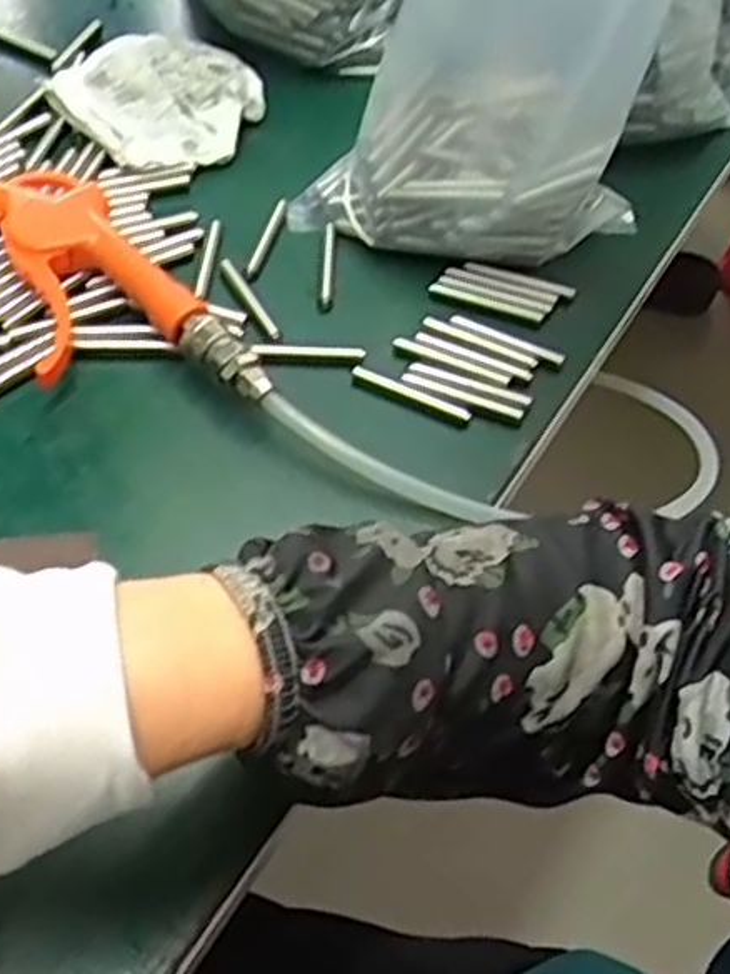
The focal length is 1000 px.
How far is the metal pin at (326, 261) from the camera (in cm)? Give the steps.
Edges: (330, 222), (324, 311)
Actual size ≈ 4.5 cm
Apparent size = √((330 - 324)² + (311 - 222)²) = 89 px
Distance from the camera = focal length × actual size / apparent size = 1000 × 4.5 / 89 = 50.6 cm
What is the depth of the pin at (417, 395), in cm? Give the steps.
Edges: (351, 372), (471, 419)
Actual size ≈ 5.9 cm
Apparent size = √((471 - 351)² + (419 - 372)²) = 129 px
Distance from the camera = focal length × actual size / apparent size = 1000 × 5.9 / 129 = 45.7 cm
